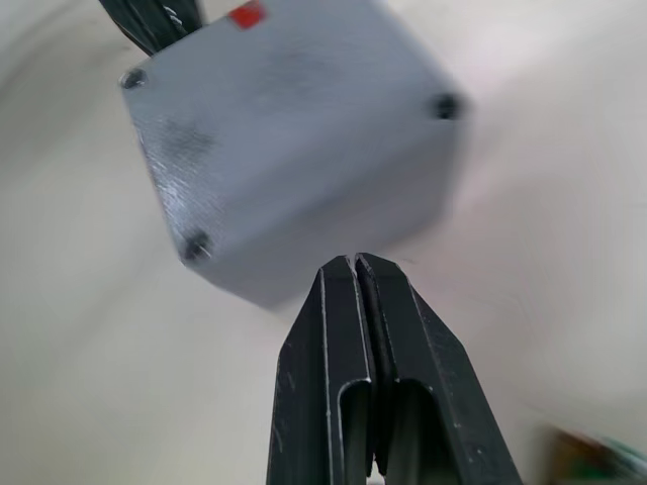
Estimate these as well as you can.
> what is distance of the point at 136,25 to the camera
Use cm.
14.4 centimetres
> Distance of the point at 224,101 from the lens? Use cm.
11.2 centimetres
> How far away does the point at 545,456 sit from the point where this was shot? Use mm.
114 millimetres
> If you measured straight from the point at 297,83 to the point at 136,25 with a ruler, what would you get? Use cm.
7.9 centimetres
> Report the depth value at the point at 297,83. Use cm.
10.8 centimetres
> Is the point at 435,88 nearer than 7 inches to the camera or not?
Yes
